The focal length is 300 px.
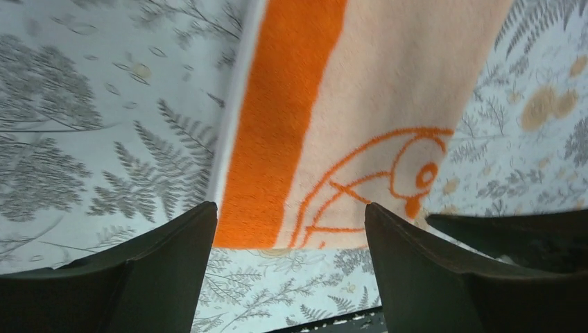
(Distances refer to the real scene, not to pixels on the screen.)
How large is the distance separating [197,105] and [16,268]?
15.6 cm

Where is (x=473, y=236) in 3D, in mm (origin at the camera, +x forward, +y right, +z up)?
(203, 122, -47)

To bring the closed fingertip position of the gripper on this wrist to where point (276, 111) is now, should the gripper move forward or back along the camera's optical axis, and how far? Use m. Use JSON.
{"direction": "forward", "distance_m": 0.040}

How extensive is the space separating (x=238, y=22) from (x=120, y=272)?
0.509ft

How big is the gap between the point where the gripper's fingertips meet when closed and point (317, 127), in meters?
0.072

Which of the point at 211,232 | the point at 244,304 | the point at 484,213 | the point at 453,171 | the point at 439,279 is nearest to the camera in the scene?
the point at 439,279

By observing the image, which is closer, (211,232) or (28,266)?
(211,232)

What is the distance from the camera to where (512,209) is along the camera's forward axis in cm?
36.1

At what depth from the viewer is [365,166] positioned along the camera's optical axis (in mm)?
226

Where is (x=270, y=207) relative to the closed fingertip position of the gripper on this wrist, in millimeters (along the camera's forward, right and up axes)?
(63, -15, -8)

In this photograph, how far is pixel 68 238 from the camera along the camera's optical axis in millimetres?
193

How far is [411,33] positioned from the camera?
195 mm

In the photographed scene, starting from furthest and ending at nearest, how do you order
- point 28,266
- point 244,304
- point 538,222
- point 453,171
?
point 453,171 → point 244,304 → point 28,266 → point 538,222

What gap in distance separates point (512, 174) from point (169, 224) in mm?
367

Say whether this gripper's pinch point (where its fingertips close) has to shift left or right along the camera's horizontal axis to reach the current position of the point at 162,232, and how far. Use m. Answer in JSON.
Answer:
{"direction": "left", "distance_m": 0.043}

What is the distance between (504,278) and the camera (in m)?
0.052

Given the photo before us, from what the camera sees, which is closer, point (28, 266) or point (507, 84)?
point (28, 266)

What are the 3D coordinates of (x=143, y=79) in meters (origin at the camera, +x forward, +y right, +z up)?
(0.171, -0.088, 0.052)

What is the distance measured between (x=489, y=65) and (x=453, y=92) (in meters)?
0.065

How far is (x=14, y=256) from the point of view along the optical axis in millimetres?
186

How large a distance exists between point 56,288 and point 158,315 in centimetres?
4.4

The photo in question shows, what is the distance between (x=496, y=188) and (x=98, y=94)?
0.380 metres

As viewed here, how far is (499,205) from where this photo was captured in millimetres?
349

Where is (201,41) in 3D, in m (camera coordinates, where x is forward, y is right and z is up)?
(0.174, -0.055, 0.075)

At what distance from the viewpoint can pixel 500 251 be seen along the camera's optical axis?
196 millimetres

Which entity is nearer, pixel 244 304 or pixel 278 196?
pixel 278 196

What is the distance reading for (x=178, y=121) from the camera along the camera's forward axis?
0.187 m
